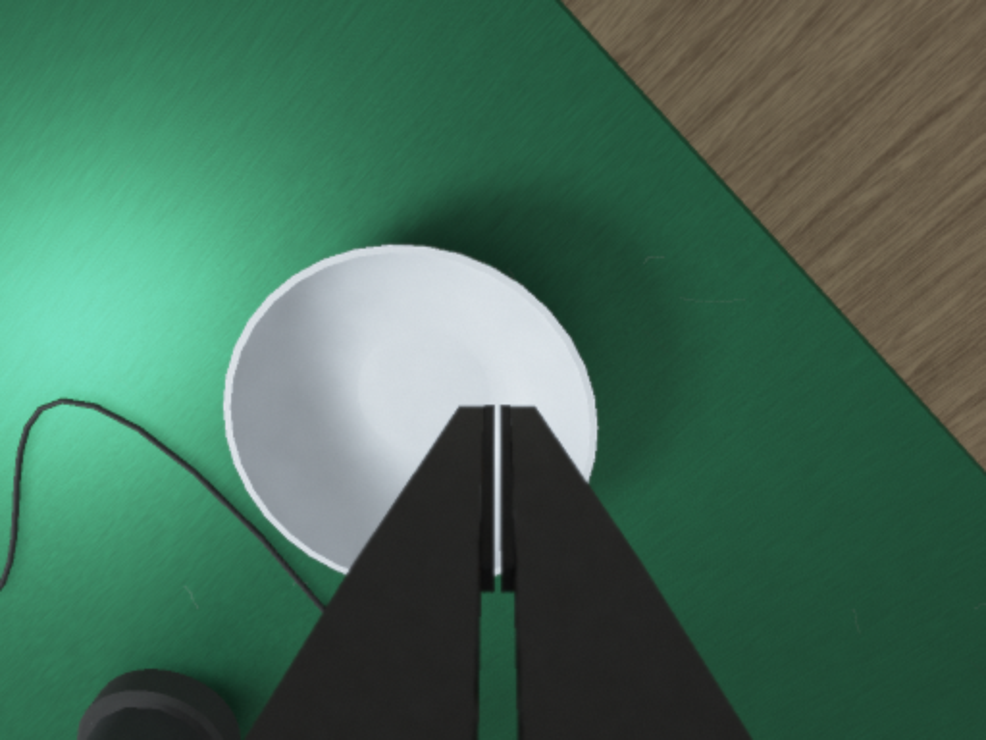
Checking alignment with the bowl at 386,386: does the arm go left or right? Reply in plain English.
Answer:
Relative to my fingers, the bowl is on my left.
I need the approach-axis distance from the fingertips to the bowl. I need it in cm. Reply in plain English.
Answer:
Along the tool axis, the bowl sits beyond the tool tip by 21.8cm.
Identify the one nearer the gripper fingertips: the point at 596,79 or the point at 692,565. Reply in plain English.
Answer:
Comparing distances from the fingertips to the point at 596,79 and to the point at 692,565, the shorter one belongs to the point at 596,79.
